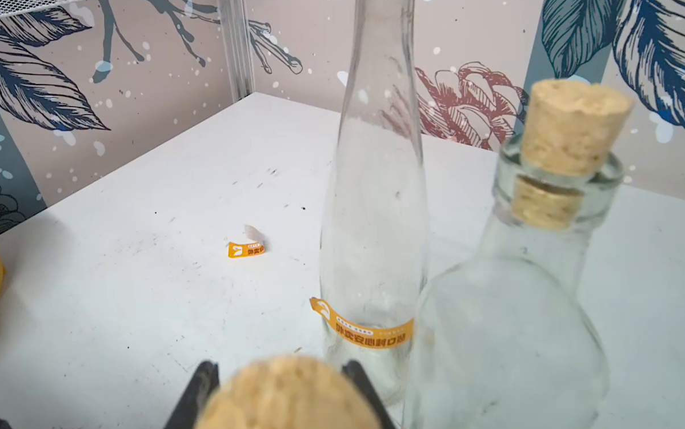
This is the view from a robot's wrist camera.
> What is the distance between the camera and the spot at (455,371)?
Looks like 160 mm.
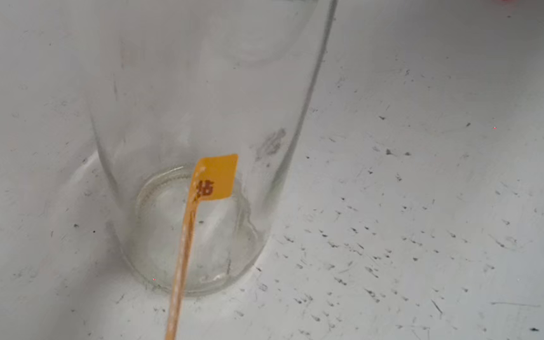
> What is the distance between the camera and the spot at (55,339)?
Looks like 172 mm.
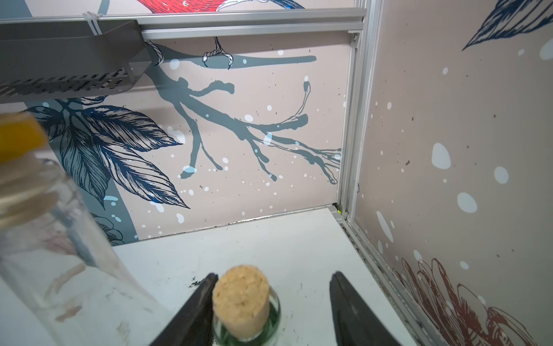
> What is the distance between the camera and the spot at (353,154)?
Looks like 493 mm.
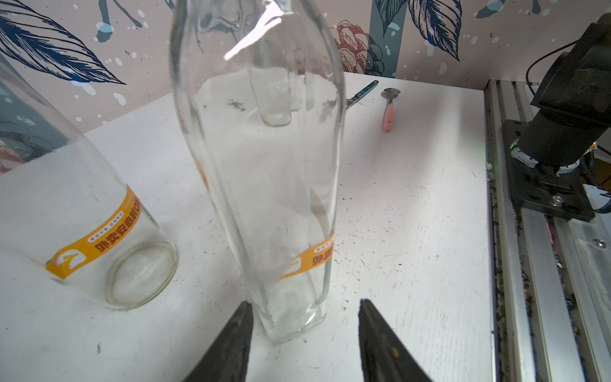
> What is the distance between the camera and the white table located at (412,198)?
Looks like 282 mm.
